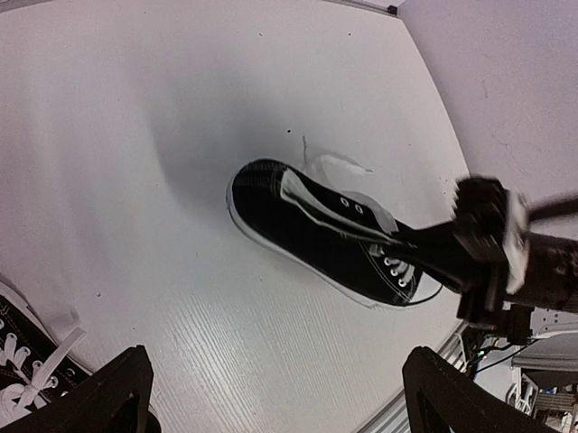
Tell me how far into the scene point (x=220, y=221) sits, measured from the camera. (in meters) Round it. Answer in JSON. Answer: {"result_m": 0.33}
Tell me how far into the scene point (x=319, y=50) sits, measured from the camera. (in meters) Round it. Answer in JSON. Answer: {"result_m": 0.46}
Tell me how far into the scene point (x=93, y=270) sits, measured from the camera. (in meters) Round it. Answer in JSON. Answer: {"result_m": 0.25}
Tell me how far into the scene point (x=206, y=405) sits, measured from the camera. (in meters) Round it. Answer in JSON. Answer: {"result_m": 0.28}
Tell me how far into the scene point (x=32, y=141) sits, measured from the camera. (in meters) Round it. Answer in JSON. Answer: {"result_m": 0.24}
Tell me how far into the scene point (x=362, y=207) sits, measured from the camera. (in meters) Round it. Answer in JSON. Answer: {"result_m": 0.24}
